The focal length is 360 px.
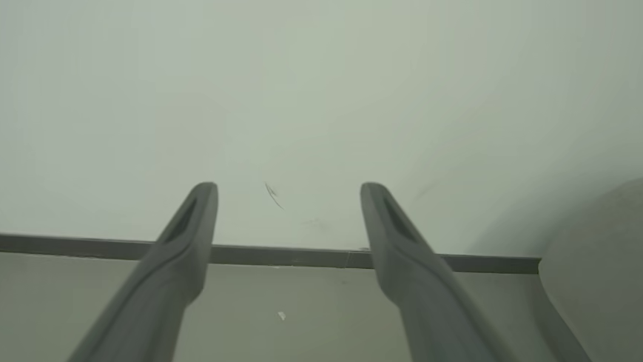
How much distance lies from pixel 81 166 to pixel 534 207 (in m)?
0.77

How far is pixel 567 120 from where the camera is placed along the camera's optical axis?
0.55 meters

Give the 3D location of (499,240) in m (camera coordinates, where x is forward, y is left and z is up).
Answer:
(0.719, -0.338, -0.113)

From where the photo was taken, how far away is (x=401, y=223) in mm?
93

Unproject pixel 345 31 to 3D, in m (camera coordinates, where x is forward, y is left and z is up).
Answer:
(0.445, -0.031, 0.190)

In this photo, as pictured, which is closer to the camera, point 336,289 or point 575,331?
point 575,331

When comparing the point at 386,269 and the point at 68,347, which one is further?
the point at 68,347

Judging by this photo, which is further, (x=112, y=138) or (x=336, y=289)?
(x=336, y=289)

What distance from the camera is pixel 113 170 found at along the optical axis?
0.55 metres

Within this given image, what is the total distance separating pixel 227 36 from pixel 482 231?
0.56 metres

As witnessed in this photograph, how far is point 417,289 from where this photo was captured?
0.262 ft

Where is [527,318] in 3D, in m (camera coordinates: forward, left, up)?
(0.691, -0.371, -0.248)

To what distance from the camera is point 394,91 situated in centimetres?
50.3

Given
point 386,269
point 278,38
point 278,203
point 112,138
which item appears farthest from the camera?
point 278,203

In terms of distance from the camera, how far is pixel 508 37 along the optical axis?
46.4 centimetres

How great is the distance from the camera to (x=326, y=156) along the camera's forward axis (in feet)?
1.85

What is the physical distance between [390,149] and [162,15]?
37.3 centimetres

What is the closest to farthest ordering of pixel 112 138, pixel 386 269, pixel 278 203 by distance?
pixel 386 269
pixel 112 138
pixel 278 203

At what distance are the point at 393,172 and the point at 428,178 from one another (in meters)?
0.06

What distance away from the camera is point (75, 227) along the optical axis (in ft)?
2.06

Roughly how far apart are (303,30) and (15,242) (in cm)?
65.6

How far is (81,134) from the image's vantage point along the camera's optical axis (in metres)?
0.51

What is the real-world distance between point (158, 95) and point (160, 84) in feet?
0.06
